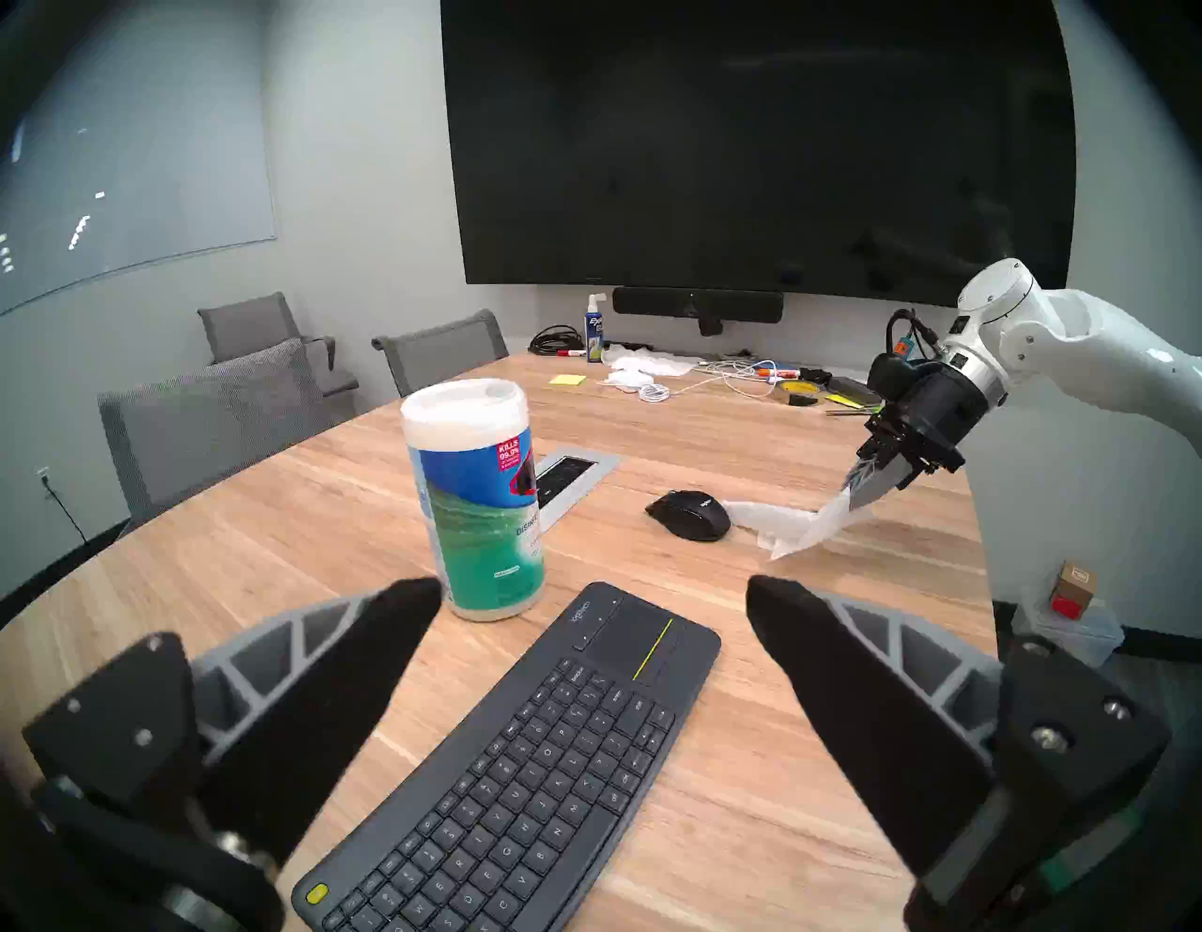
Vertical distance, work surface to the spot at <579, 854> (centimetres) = 1.5
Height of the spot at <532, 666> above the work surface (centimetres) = 2.1
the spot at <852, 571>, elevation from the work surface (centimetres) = 0.0
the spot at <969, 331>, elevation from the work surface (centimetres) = 25.9
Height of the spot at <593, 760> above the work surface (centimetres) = 1.7
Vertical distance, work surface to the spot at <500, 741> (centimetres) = 2.1
